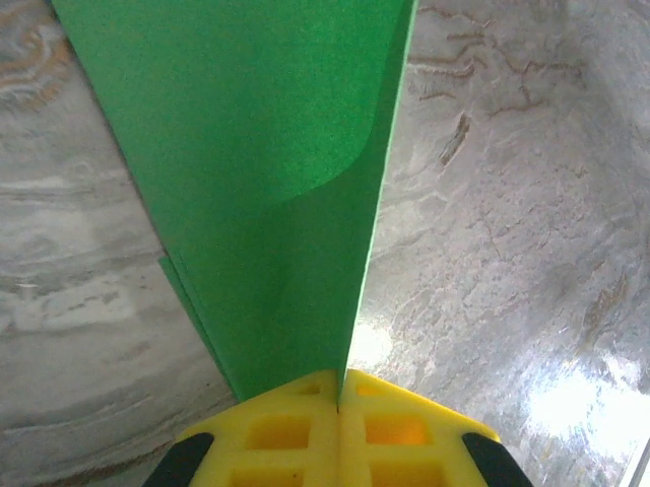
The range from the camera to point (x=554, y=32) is 18.2 centimetres.
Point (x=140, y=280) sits 8.3 centimetres from the camera.
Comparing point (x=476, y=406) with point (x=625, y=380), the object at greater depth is point (x=625, y=380).
